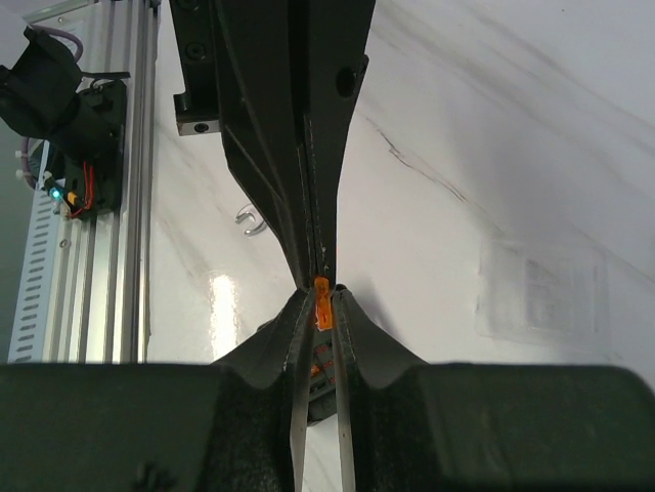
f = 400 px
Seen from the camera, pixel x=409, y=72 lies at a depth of four hundred fifty-three millimetres.
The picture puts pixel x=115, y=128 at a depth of four hundred ninety-nine millimetres.
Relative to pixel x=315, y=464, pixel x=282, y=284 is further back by sixty-five millimetres.
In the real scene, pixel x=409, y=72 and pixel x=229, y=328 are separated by three hundred forty millimetres, point to point.
